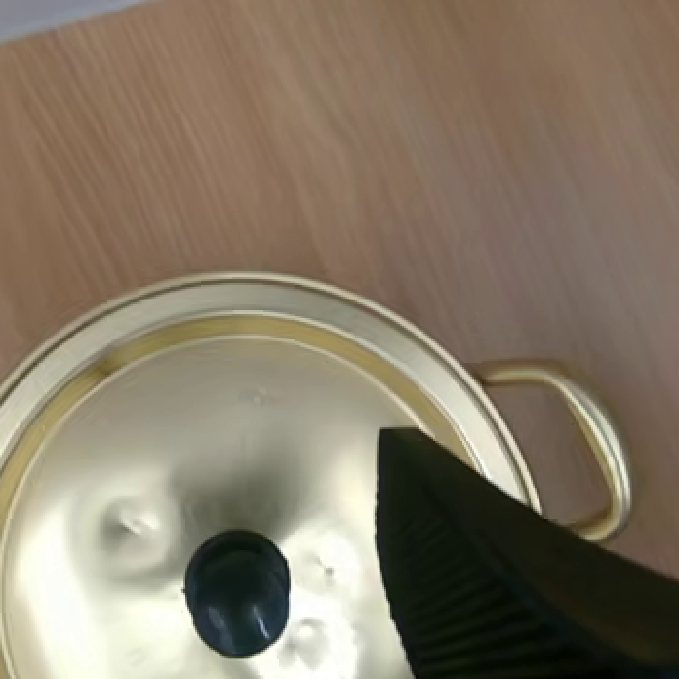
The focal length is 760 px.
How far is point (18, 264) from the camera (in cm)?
26.3
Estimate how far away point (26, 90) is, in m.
0.271
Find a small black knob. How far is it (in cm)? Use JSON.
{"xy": [239, 570], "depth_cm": 17.0}
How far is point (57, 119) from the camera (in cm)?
27.1
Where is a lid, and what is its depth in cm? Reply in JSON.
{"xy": [168, 570], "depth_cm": 18.5}
